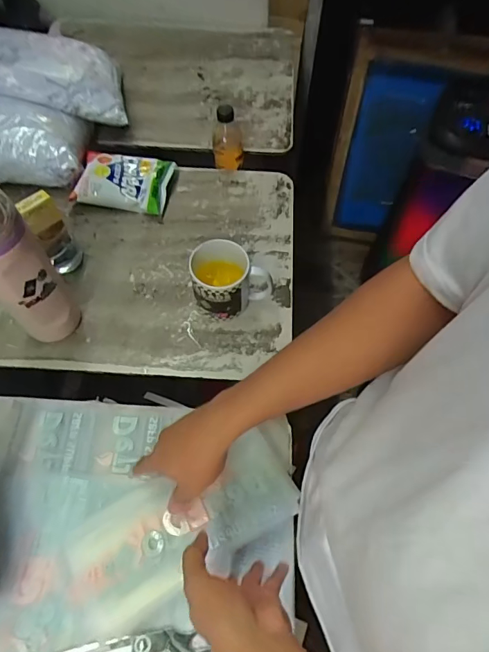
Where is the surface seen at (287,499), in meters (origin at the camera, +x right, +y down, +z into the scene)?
(0.050, 0.205, 0.521)

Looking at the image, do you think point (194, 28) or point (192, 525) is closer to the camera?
point (192, 525)

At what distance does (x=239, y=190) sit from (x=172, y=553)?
0.588m

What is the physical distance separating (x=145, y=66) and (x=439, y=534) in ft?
3.422

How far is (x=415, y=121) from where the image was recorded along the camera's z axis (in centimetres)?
139.4

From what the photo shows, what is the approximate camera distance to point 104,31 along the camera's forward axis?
0.961 meters

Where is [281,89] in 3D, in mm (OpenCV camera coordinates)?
(77, -495, 917)

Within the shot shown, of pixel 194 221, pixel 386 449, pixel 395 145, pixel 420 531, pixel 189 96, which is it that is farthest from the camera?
pixel 395 145

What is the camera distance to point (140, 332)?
0.667 meters

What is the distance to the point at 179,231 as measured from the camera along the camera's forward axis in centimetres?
74.7

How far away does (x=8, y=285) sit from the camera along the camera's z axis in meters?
0.514

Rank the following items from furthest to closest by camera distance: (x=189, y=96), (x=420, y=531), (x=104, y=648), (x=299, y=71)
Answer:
(x=299, y=71) > (x=189, y=96) > (x=104, y=648) > (x=420, y=531)

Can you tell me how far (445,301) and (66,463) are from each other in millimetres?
485

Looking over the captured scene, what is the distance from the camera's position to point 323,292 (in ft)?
5.404

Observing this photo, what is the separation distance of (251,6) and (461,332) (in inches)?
41.19

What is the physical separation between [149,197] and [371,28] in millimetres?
1009

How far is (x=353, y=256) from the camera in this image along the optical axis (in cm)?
174.2

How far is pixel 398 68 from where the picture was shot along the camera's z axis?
1389 millimetres

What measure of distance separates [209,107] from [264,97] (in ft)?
0.371

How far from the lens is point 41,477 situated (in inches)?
21.99

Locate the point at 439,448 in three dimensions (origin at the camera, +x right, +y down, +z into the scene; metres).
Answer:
(0.110, 0.069, 0.250)

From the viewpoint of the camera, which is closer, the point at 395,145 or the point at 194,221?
the point at 194,221

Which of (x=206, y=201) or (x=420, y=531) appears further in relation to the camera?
(x=206, y=201)
